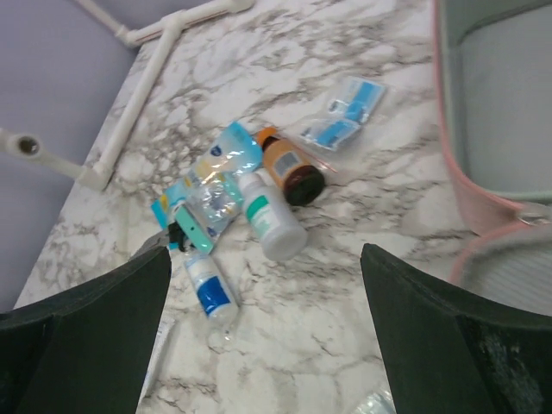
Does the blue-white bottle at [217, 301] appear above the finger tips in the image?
No.
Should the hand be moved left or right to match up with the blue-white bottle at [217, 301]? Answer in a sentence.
The lateral correction needed for the blue-white bottle at [217, 301] is to the left.
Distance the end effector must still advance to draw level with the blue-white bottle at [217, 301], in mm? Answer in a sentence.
Projected onto the approach axis, the distance from the fingertips to the blue-white bottle at [217, 301] comes to 67 mm.
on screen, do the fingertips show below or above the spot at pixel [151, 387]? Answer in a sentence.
The fingertips appear above the spot at pixel [151, 387] in the photo.
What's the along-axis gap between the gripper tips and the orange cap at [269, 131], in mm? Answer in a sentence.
Looking down the gripper's axis, the fingertips are behind the orange cap at [269, 131] by 234 mm.
